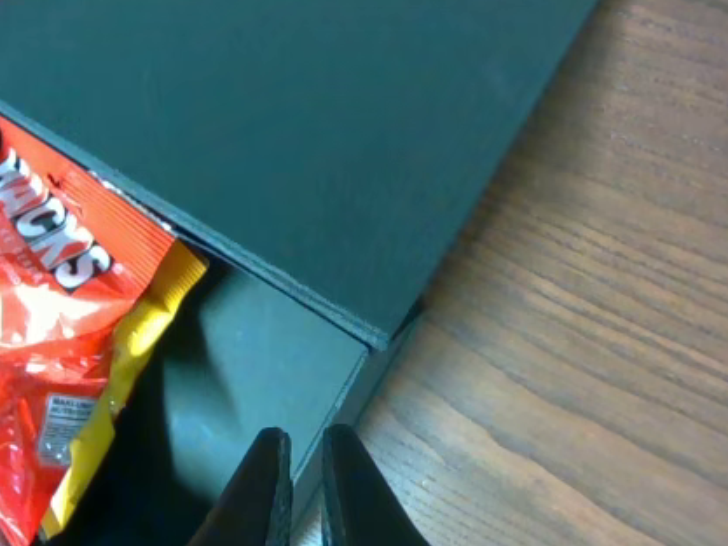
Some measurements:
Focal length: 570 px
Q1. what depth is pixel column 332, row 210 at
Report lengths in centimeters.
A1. Depth: 17.5 cm.

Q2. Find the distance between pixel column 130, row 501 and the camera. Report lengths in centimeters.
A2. It's 29.1 cm away.

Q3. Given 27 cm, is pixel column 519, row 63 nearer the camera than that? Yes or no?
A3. Yes.

